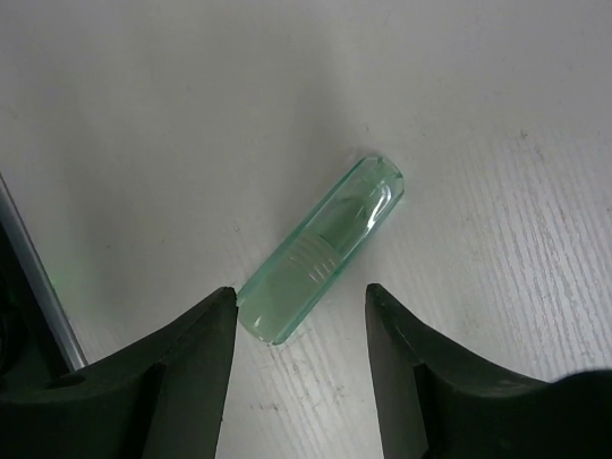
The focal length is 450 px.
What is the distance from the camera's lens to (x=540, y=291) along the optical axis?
16.4cm

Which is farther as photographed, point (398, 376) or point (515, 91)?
point (515, 91)

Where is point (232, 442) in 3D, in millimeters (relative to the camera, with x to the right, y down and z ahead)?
(-33, 97, 203)

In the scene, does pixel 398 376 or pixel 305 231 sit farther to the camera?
pixel 305 231

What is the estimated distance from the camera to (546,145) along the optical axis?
0.510 ft

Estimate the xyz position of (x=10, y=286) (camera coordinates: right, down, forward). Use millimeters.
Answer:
(-130, 25, 198)

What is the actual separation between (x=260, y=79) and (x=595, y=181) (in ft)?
0.42

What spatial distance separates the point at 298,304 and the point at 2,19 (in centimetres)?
17.0

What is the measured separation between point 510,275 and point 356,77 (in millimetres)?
93

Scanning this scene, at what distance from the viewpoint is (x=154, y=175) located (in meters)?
0.19

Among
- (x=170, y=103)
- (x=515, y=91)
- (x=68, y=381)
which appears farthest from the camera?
(x=170, y=103)

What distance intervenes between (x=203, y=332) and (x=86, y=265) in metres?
0.12

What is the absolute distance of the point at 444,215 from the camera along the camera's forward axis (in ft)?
0.55

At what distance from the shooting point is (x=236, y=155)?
0.585 feet

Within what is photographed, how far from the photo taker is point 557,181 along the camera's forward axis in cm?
15.7

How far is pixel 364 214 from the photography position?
16.4 centimetres

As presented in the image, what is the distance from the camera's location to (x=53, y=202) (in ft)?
0.65

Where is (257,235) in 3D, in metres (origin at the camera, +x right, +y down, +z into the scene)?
(-0.019, 0.002, 0.182)

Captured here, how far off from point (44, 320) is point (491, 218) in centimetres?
19.8

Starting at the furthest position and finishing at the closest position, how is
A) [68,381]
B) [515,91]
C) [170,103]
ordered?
[170,103] > [515,91] > [68,381]

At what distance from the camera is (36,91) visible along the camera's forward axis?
19.1 cm

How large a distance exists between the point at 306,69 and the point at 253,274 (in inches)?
3.28

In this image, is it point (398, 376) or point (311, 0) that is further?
point (311, 0)
